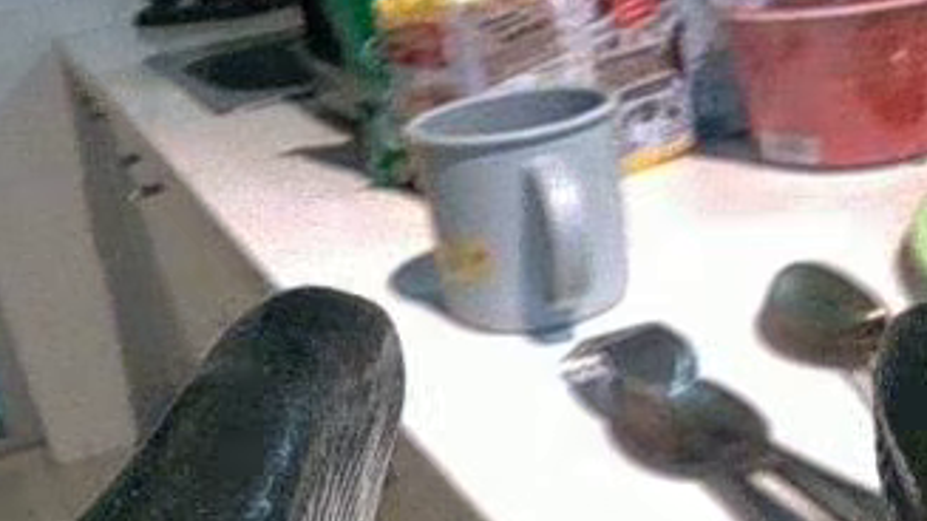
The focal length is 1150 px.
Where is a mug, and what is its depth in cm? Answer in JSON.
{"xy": [514, 165], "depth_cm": 41.8}
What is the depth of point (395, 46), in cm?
60.0
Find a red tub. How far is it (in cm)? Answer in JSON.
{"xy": [849, 66], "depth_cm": 54.6}
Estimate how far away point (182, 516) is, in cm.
6.7
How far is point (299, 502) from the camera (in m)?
0.070
